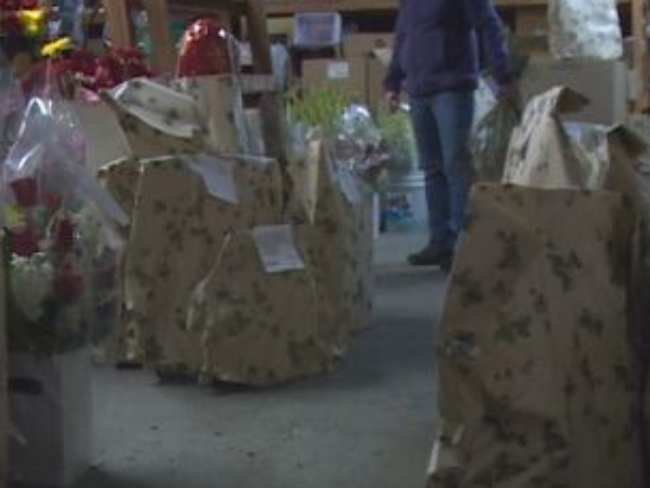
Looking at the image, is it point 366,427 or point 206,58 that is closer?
point 366,427

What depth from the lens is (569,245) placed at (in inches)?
77.4

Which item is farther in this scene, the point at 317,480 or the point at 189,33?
the point at 189,33

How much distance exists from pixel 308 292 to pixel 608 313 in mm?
1150

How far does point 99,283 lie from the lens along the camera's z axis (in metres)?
2.40

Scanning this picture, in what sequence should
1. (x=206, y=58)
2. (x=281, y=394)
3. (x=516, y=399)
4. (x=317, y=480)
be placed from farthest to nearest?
(x=206, y=58)
(x=281, y=394)
(x=317, y=480)
(x=516, y=399)

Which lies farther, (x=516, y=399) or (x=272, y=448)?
(x=272, y=448)

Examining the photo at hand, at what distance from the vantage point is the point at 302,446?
8.20 feet

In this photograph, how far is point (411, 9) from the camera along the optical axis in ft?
15.8

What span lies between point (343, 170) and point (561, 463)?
1904 mm

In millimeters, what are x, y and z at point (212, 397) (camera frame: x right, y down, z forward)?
(-250, 340, 2894)

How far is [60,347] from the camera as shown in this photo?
2173mm

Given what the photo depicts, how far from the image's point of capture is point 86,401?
2.27 metres

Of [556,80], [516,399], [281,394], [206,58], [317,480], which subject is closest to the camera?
[516,399]

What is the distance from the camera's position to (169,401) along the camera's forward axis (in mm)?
2851

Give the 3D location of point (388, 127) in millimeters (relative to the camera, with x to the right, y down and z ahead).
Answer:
(277, -518, 5904)

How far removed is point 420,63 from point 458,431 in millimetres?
3002

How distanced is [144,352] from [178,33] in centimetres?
151

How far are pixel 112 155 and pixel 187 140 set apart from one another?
40cm

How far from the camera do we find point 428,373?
3131 millimetres

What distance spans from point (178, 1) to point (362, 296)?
1151 millimetres

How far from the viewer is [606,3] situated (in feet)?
22.2

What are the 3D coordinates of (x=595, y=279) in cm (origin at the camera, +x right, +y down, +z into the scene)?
(40, 5, 199)
